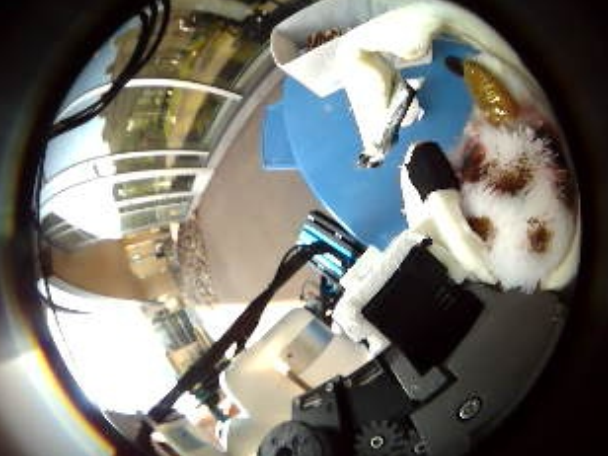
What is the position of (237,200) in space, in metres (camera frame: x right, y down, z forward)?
(-0.963, -0.402, 2.073)

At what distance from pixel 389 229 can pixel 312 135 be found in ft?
1.06

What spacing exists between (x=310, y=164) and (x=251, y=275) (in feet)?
7.21

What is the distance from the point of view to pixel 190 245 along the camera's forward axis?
13.545 ft

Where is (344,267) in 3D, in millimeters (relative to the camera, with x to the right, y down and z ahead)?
(126, 123, 454)

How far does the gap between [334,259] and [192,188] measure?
3369mm

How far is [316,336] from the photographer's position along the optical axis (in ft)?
0.70

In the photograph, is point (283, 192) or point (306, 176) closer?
point (306, 176)

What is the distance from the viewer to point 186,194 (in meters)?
2.72

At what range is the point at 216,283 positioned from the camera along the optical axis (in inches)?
138.76

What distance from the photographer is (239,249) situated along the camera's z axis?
2.29m

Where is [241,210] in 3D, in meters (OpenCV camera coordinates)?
(-0.883, -0.252, 2.046)

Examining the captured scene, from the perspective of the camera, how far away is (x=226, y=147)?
199.0 cm

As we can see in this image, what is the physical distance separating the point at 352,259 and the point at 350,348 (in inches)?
10.54

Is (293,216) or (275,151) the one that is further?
(293,216)

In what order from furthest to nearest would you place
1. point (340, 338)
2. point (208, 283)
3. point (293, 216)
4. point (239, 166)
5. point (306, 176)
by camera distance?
point (208, 283)
point (239, 166)
point (293, 216)
point (306, 176)
point (340, 338)

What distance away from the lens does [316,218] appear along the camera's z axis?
1.624ft

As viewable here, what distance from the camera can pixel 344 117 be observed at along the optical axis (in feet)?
1.05

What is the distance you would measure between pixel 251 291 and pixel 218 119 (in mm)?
2658

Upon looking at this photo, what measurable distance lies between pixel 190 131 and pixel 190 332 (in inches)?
282.46

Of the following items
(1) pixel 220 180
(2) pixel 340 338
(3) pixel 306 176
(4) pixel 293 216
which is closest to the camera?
(2) pixel 340 338

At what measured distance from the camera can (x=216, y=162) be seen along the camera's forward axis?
7.381ft

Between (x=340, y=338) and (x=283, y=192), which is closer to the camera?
(x=340, y=338)
